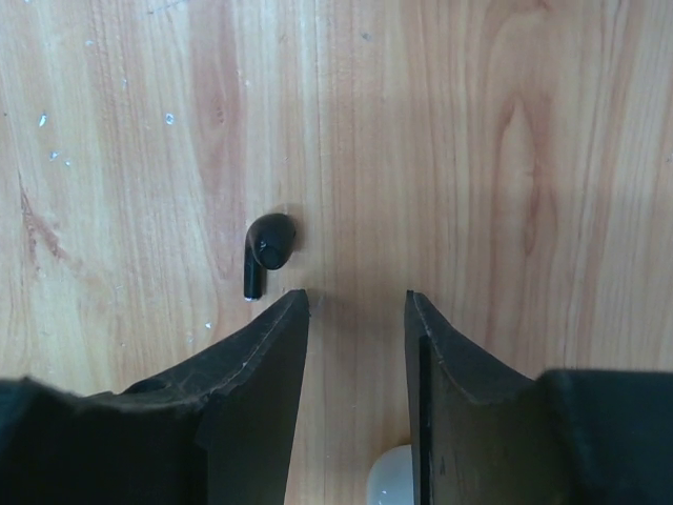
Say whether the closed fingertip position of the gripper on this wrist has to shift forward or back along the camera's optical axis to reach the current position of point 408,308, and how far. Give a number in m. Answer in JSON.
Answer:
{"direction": "back", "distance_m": 0.020}

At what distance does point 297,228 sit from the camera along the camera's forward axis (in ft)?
0.483

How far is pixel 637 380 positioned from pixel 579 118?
0.396 ft

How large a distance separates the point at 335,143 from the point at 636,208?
3.81 inches

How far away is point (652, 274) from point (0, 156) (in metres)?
0.214

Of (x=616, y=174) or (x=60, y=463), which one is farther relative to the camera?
(x=616, y=174)

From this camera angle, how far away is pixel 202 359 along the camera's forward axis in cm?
9.3

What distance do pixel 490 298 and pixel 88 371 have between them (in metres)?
0.145

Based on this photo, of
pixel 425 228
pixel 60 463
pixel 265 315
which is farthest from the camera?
pixel 425 228

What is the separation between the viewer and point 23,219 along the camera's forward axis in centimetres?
15.6

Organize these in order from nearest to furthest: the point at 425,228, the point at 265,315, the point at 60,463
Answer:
the point at 60,463, the point at 265,315, the point at 425,228

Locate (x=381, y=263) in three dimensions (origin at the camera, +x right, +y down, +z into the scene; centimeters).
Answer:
(1.5, 0.4, 14.8)

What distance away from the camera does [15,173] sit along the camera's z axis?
0.152 metres

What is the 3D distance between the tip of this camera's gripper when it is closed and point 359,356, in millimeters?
21

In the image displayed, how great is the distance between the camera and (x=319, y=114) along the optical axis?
0.137 m

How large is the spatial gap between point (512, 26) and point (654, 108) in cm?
4.9

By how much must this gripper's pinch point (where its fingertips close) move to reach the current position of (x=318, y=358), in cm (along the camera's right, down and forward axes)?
(-1.1, 2.0, 1.0)

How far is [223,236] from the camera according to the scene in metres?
0.151

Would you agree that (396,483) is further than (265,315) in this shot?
Yes

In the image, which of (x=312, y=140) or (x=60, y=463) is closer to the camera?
(x=60, y=463)

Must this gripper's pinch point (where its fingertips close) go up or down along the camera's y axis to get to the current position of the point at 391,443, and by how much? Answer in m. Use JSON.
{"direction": "down", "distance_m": 0.054}

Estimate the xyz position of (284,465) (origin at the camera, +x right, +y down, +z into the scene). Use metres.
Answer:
(-0.013, 0.054, 0.115)

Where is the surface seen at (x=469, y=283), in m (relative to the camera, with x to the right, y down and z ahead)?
(0.044, 0.010, 0.147)

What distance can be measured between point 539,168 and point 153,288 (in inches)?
5.23

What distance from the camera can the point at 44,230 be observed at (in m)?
0.156

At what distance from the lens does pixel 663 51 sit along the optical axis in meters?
0.122

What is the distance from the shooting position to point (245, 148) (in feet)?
0.466
